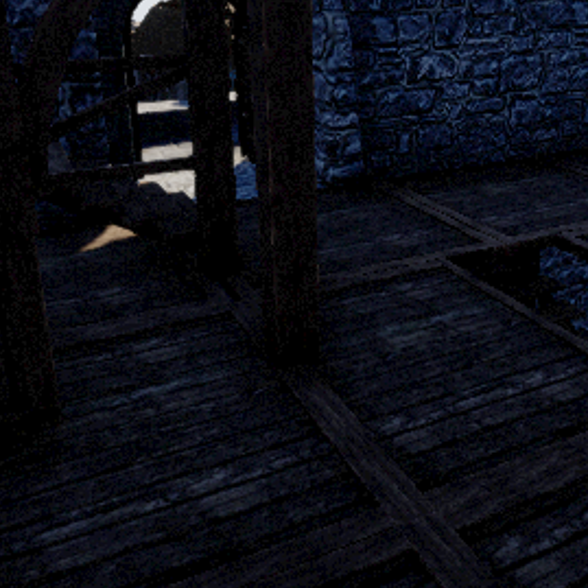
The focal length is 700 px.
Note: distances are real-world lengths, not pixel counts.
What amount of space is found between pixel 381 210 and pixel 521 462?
492 centimetres

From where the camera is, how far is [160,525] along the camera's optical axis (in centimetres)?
404

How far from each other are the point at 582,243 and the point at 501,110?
3678 mm

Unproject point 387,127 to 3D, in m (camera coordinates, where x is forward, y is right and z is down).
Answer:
(9.65, 1.35, -2.40)

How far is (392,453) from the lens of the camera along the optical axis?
4472 millimetres

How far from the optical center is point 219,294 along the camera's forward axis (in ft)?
21.7

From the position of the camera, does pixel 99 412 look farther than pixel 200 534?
Yes

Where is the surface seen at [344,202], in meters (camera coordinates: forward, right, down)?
(9.11, 0.68, -1.25)

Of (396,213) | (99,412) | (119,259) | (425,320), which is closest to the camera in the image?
(99,412)

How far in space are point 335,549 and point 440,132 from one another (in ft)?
24.6

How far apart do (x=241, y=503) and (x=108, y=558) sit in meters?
0.73

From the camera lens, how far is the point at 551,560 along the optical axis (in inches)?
144

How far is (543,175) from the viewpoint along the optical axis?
9938mm

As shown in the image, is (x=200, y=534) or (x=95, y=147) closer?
(x=200, y=534)

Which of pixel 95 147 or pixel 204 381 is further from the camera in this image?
pixel 95 147

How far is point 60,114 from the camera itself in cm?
793

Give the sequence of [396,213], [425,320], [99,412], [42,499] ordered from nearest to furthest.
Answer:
[42,499] < [99,412] < [425,320] < [396,213]

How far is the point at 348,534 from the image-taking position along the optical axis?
12.6 feet

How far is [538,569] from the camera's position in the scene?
3.61 m

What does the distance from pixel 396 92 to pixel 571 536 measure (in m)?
7.02

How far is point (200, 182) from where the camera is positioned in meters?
6.53

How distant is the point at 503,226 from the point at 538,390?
3497 millimetres

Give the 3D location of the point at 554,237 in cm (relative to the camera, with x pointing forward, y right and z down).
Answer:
(771, 296, -67)
